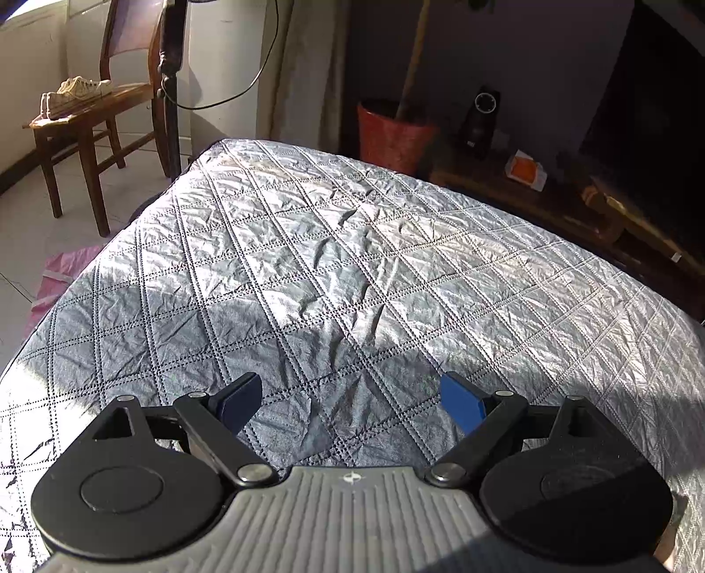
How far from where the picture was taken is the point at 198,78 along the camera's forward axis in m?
0.751

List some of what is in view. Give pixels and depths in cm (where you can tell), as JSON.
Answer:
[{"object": "wooden chair", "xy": [88, 132]}, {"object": "fan pole", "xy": [170, 88], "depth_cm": 59.4}, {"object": "dark low cabinet", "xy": [573, 207], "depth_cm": 85.2}, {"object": "red pot", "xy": [392, 137], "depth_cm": 79.9}]

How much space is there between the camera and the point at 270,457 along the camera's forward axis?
7.24 inches

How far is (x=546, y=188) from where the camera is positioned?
88.8 cm

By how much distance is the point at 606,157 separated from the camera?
28.60 inches

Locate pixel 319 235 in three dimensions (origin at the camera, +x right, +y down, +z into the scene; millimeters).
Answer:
(-33, -67, 337)

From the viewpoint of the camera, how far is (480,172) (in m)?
0.882

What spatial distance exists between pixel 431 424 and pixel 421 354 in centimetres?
6.0

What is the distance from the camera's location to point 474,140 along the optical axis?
2.983 ft

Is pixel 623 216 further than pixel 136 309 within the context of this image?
Yes

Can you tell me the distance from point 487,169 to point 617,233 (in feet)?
1.553

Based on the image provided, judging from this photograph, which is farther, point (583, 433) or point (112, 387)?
point (112, 387)

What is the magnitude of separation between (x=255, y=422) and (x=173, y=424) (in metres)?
0.124

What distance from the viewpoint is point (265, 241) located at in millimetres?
314

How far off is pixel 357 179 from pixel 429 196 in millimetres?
102

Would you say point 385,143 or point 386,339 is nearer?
point 386,339

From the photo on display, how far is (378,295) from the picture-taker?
0.293 metres

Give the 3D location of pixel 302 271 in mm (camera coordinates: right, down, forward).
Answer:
(-43, -25, 296)
